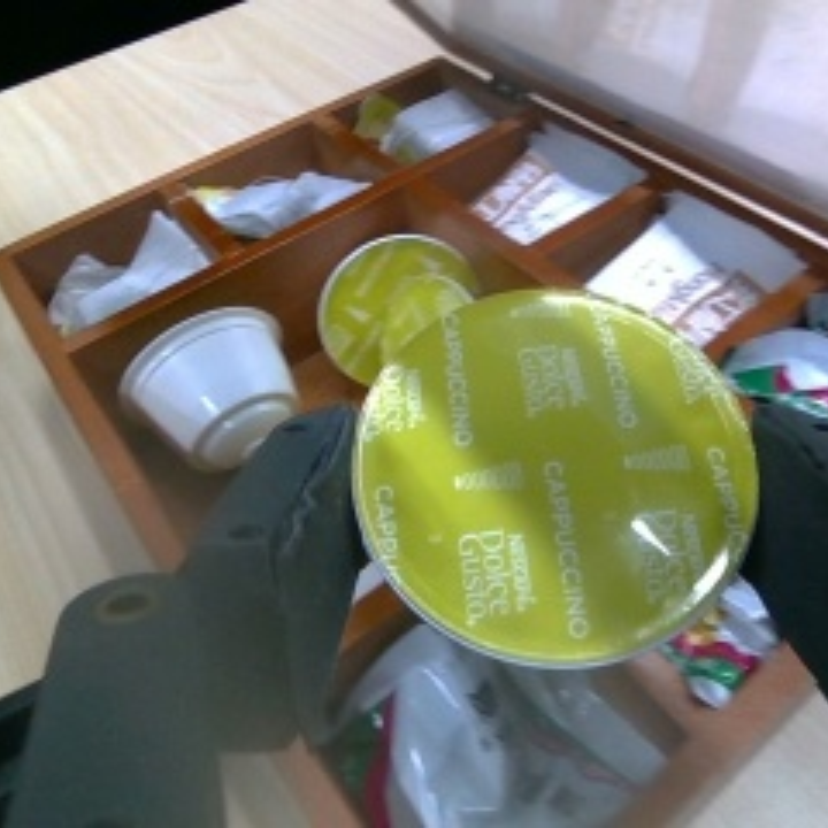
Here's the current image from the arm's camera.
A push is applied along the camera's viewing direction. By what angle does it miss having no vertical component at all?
~49°

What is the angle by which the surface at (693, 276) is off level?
~13°

